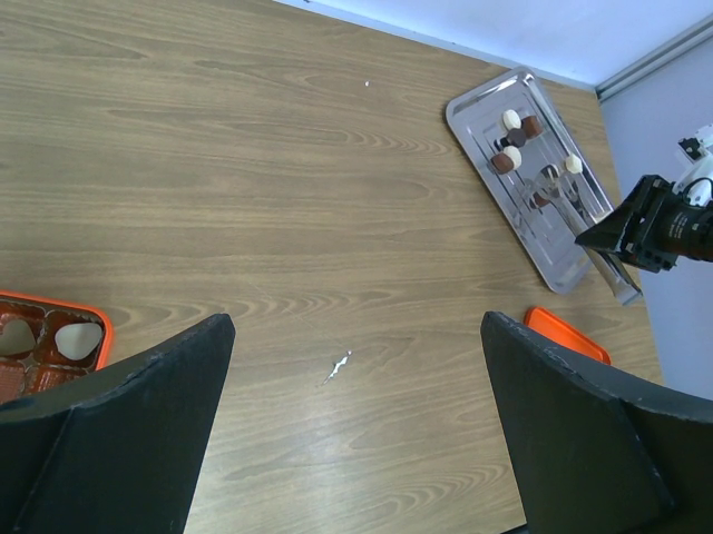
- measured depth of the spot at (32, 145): 0.406 m
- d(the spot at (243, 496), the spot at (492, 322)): 0.384 m
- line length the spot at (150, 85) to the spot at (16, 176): 0.163 m
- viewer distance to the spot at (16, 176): 0.394 m
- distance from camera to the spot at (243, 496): 0.423 m
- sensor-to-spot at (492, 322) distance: 0.138 m
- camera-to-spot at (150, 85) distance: 0.470 m
